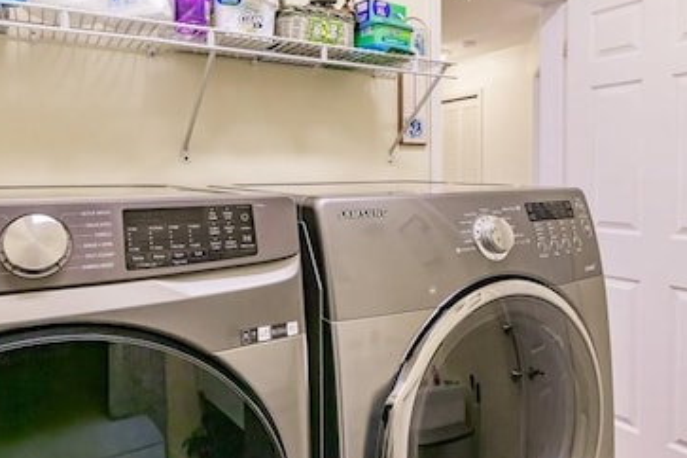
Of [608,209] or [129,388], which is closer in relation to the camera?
[129,388]

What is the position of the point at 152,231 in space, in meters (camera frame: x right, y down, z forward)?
(-0.25, 0.00, 0.70)

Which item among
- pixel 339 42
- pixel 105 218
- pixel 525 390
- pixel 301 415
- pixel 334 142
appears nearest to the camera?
pixel 105 218

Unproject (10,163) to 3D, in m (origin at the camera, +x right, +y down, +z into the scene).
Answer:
(-0.73, -0.15, 1.18)

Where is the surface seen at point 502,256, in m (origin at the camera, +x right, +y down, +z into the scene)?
(0.29, 0.05, 0.99)

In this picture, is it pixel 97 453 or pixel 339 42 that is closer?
pixel 97 453

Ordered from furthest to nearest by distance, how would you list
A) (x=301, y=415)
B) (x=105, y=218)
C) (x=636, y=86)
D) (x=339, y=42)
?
(x=636, y=86), (x=339, y=42), (x=301, y=415), (x=105, y=218)

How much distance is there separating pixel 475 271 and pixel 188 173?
79cm

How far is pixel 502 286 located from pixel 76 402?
686 mm

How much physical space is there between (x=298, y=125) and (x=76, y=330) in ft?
3.34

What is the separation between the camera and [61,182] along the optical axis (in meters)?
1.23

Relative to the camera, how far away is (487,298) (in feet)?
3.12

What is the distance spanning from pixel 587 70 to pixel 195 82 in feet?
5.16

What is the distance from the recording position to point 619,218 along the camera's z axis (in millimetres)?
2062

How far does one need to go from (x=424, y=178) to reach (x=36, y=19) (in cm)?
119

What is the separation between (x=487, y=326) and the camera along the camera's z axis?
101 centimetres

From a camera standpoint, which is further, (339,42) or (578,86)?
(578,86)

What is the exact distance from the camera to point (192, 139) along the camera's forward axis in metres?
1.39

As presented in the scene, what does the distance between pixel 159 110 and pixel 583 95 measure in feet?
5.44

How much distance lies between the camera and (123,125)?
51.2 inches

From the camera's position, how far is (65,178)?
1.24 m

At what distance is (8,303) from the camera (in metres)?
0.59

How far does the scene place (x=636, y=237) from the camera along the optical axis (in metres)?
2.01
